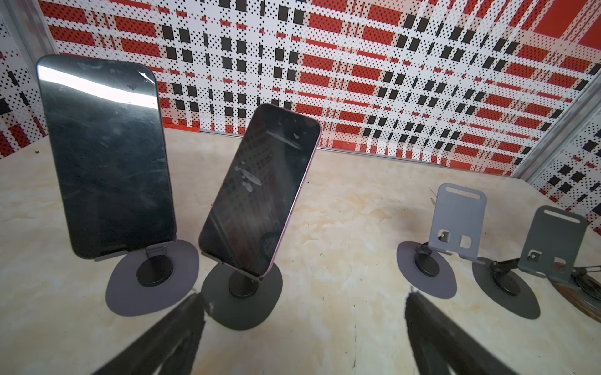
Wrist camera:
Is the gripper going to be short of the charcoal round-based stand near <260, 308> even after moving 20 cm in the direction it points? nope
Quick sanity check: is the purple-grey round-based stand near <124, 292> closer than 40 cm to the end effector tips? yep
State whether the charcoal round-based stand near <260, 308> appears left or right of the gripper. Tell me briefly. I'd say left.
How far vertically does the charcoal round-based stand near <260, 308> sit from the gripper's forward line, in the gripper's own frame (cm)? Tell me briefly. Estimate: 12.1 cm down.
